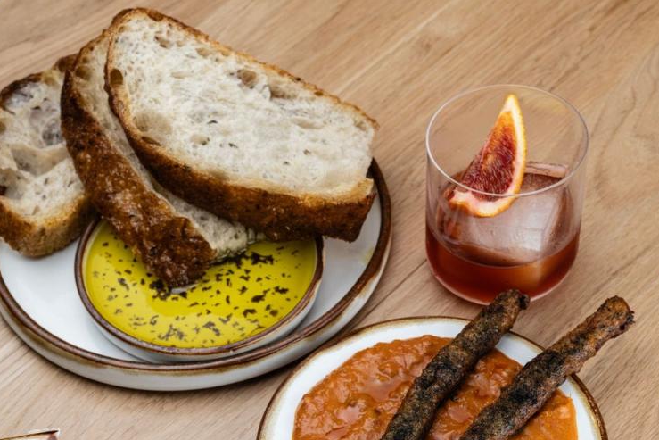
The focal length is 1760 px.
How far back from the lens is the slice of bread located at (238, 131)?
92.8 cm

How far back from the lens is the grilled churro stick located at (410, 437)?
79.1 cm

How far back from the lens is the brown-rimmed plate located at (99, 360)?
87.0 cm

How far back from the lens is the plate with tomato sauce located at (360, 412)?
82.7 cm

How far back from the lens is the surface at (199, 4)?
106.5 cm

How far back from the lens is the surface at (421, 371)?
83.5 cm

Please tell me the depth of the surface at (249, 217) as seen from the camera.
89.6 cm

